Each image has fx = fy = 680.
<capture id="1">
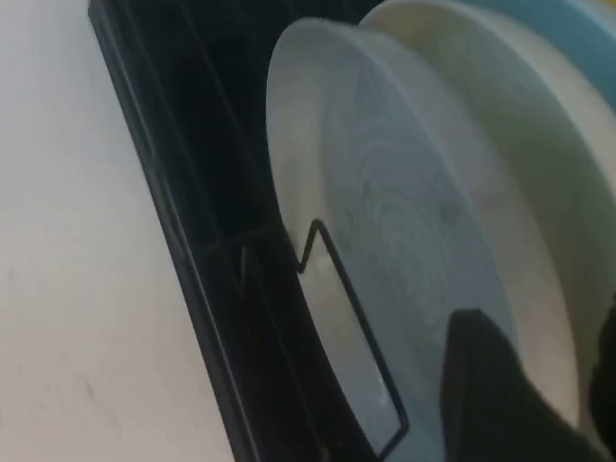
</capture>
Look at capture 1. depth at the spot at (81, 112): 15.6in
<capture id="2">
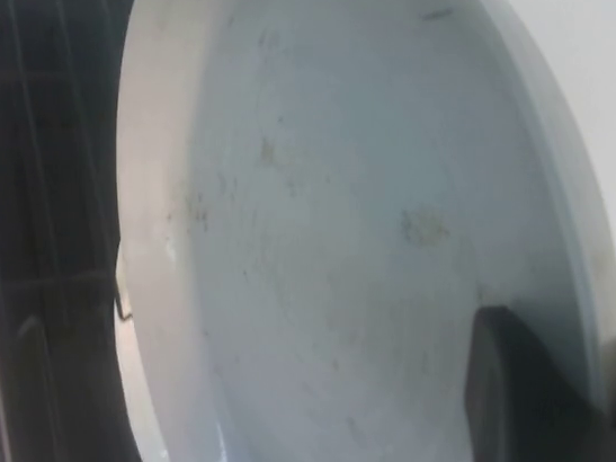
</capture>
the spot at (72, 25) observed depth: 16.6in
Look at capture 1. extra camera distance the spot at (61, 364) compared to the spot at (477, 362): 9.3in
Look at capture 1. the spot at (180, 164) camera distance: 13.9in
